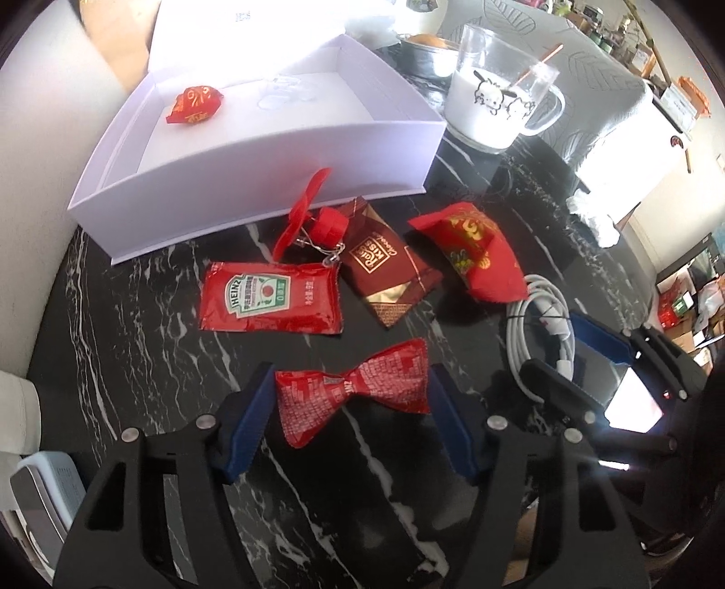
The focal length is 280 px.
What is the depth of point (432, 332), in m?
0.141
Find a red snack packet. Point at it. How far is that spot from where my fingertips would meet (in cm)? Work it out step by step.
Where the fingertips would meet: pixel (352, 363), depth ≈ 13.1 cm
Red snack packet: pixel (243, 297), depth ≈ 13.2 cm
Forward = object depth - fingertip depth = 13.2 - 13.1 = 0.1 cm
Right of the fingertips ≈ -5.4 cm
Down from the fingertips ≈ -3.2 cm
Straight-line distance = √(forward² + right² + down²) = √(0.1² + (-5.4)² + (-3.2)²) = 6.3 cm
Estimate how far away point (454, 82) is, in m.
0.179
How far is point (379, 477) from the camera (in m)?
0.109
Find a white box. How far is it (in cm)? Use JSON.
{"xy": [157, 185], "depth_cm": 10.7}
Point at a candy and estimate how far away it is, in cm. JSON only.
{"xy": [474, 244], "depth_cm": 13.5}
